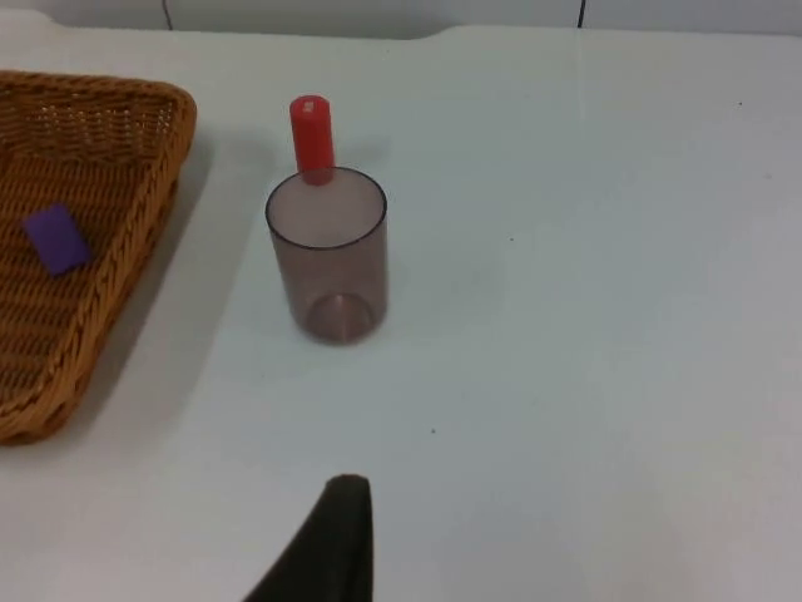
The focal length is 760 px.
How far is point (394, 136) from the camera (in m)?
0.631
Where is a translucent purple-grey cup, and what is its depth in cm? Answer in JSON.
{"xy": [328, 256], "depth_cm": 41.9}
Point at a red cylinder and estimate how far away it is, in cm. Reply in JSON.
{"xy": [311, 134], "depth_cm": 55.6}
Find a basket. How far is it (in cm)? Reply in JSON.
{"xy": [114, 87], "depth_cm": 56.2}
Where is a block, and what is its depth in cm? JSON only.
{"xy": [57, 238], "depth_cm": 51.1}
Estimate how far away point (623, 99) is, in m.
0.657
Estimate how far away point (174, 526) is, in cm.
41.2
